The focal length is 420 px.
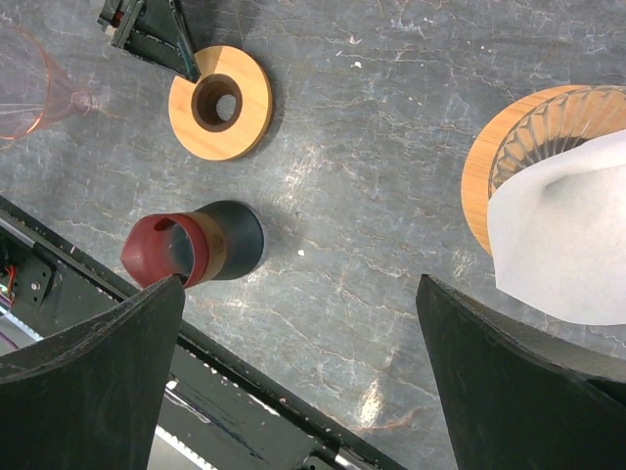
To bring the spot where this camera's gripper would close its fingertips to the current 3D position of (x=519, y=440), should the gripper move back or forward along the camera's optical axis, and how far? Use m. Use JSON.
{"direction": "back", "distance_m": 0.068}

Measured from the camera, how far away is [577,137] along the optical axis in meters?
0.214

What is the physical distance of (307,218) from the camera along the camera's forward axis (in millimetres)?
459

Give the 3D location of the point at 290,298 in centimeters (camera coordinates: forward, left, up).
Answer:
(47.4, 2.5, -7.1)

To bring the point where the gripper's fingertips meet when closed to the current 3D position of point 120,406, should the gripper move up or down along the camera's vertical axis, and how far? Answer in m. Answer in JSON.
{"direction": "down", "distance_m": 0.023}

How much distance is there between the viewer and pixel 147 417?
0.376ft

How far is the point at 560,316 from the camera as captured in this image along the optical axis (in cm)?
19.5

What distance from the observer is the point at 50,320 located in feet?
1.882

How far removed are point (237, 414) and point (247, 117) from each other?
1.139ft

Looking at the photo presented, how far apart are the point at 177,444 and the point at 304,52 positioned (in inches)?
19.59

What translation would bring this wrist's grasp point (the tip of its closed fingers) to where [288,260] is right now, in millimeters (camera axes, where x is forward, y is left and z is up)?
(321, 23, -11)

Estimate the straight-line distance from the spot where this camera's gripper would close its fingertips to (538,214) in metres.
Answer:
0.109

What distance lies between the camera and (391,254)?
0.437 m

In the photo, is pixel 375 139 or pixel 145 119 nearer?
pixel 375 139

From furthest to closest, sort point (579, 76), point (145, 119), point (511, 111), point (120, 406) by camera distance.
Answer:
point (145, 119) > point (579, 76) > point (511, 111) > point (120, 406)

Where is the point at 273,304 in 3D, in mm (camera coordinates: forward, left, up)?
(481, 45, -79)

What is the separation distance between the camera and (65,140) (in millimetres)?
544

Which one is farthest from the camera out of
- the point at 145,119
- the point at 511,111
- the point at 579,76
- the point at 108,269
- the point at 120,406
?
the point at 108,269

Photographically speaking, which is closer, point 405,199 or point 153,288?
point 153,288

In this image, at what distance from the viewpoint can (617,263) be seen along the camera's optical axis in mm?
178

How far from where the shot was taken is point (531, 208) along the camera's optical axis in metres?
0.181

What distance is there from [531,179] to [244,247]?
312 millimetres

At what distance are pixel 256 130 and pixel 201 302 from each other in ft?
0.707

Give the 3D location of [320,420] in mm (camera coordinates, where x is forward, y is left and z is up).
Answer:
(494, -8, -218)

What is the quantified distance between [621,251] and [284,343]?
365 mm

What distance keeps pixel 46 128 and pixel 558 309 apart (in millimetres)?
615

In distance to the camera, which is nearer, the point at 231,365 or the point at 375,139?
the point at 375,139
